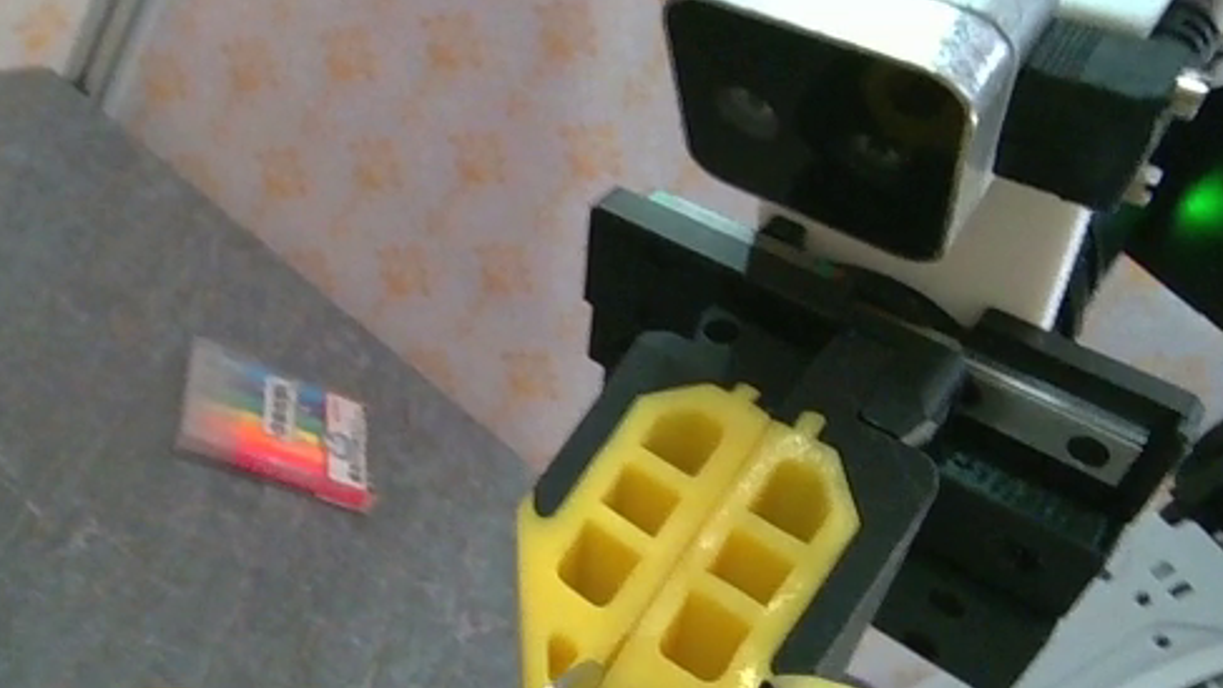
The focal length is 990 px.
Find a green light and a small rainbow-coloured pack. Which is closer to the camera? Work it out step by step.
Green light: at (1216, 209), depth ≈ 21.5 cm
Small rainbow-coloured pack: at (249, 418), depth ≈ 63.7 cm
Depths: 21.5 < 63.7
Answer: green light
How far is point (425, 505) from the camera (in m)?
0.702
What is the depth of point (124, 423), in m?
0.597
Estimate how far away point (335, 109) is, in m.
0.842
